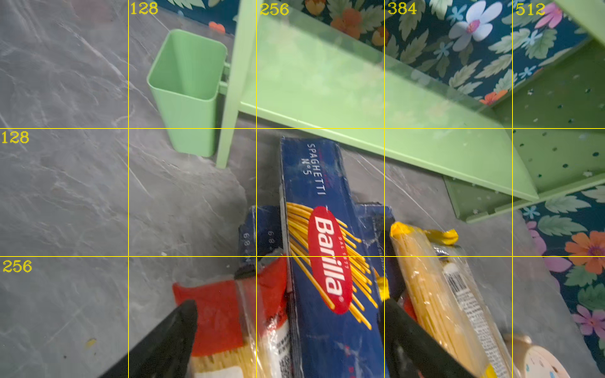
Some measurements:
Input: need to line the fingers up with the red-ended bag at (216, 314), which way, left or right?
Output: Left.
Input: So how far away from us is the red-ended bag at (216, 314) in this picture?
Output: 154 mm.
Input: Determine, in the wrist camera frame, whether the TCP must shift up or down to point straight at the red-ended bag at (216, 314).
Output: Down.
